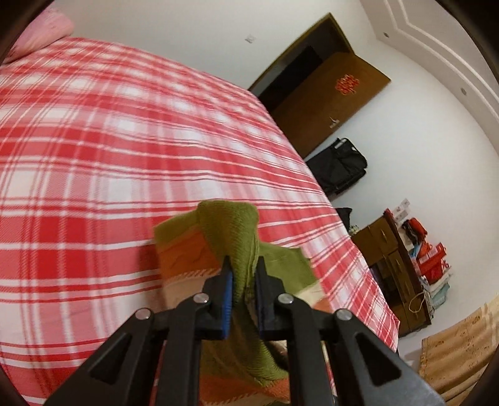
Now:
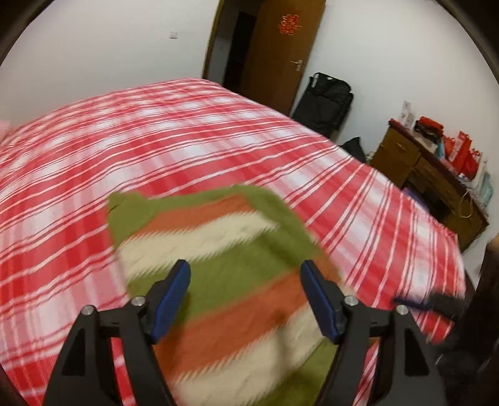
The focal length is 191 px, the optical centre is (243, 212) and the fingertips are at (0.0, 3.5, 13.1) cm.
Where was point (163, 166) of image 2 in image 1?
[247, 198]
